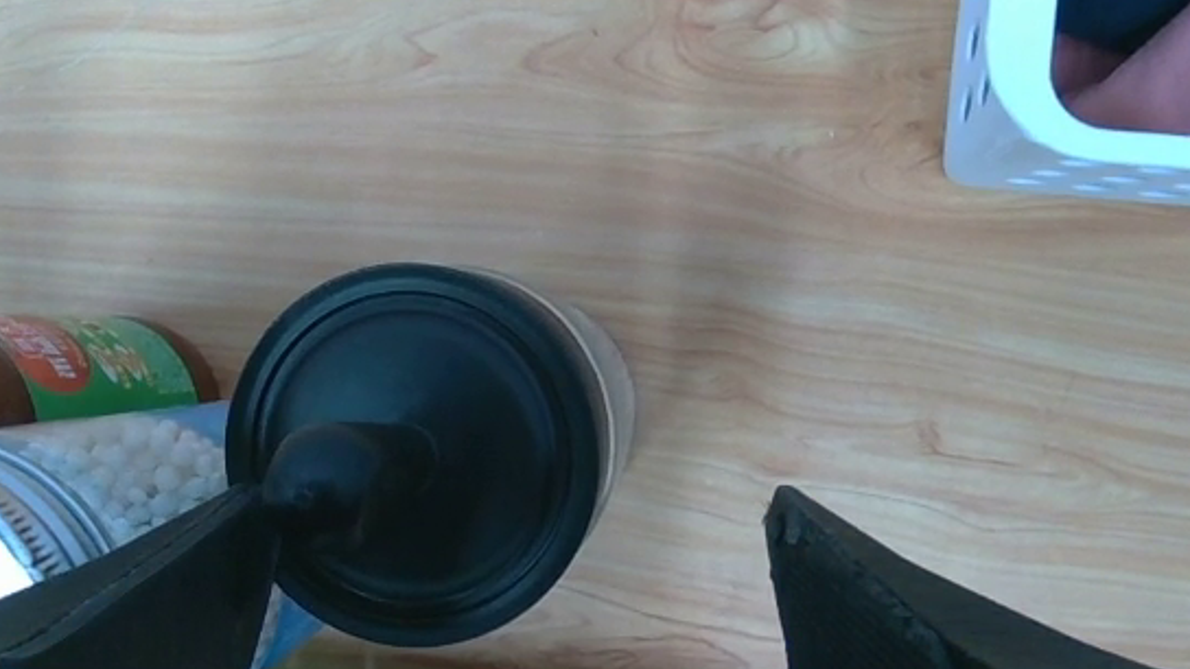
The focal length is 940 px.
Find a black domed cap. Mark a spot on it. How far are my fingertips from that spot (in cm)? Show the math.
Where the fingertips would meet: pixel (511, 505), depth: about 14.9 cm
Black domed cap: pixel (412, 344), depth: about 14.5 cm
Forward = object depth - fingertip depth = 14.5 - 14.9 = -0.4 cm
Right of the fingertips: about -1.5 cm
Down from the fingertips: about -2.5 cm
Total distance = sqrt(forward^2 + right^2 + down^2) = sqrt((-0.4)^2 + (-1.5)^2 + (-2.5)^2) = 2.9 cm
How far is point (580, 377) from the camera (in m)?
0.15
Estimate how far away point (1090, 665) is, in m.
0.08
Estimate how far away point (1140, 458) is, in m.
0.24
